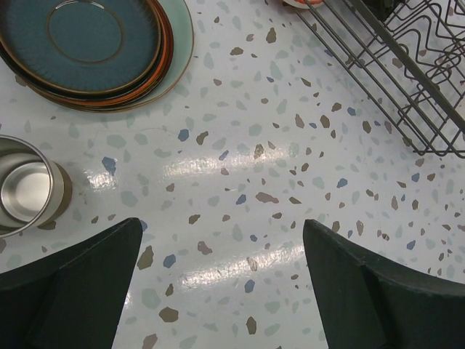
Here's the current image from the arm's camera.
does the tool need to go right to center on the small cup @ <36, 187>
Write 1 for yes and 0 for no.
0

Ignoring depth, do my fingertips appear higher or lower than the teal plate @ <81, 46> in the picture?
lower

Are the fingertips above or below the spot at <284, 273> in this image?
above

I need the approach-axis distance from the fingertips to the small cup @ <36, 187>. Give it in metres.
0.103

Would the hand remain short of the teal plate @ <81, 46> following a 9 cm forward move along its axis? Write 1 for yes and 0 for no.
1

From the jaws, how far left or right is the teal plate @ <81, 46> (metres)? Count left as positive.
+0.141

